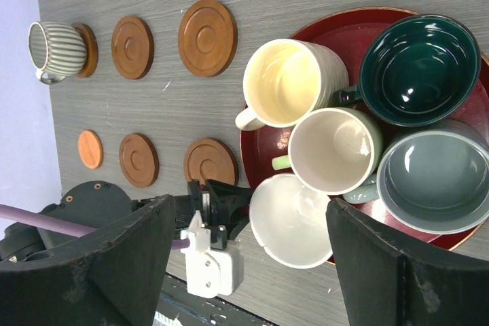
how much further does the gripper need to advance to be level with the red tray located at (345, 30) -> Around 10.1 in.
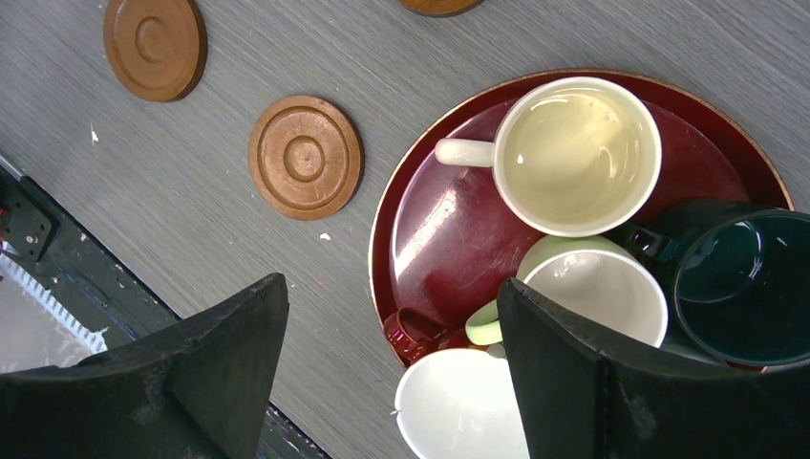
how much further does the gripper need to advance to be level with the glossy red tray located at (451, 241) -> Around 5.6 in.
